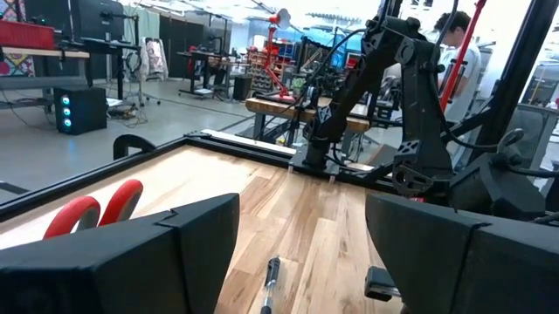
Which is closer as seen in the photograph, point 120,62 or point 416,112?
point 416,112

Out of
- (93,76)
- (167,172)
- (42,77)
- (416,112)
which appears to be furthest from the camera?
(93,76)

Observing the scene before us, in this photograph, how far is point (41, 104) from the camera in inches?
130.95

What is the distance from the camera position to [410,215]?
84 millimetres

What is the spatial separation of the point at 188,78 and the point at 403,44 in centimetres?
545.5

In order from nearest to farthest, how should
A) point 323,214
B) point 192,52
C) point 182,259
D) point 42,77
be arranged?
1. point 182,259
2. point 323,214
3. point 42,77
4. point 192,52

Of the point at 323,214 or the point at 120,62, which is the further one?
the point at 120,62

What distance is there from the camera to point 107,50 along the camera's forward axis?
142.83 inches

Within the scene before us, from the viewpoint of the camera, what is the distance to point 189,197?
0.543m

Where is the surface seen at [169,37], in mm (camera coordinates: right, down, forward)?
(-1983, -2149, 4971)

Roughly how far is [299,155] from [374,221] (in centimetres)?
68.9

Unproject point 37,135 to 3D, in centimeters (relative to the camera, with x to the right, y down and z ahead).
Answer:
(-255.4, -24.9, 293.0)

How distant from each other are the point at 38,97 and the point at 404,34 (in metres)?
4.460

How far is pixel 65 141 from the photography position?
2898 millimetres

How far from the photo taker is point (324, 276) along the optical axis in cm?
39.4

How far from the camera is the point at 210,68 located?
525.5 centimetres

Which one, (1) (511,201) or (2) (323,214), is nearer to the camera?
(1) (511,201)

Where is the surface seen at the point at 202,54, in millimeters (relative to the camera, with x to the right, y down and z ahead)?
(-1396, -1854, 4983)

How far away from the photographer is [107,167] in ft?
1.868

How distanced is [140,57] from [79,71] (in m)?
0.809

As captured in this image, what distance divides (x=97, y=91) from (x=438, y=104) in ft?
12.367

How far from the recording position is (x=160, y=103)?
16.011 feet
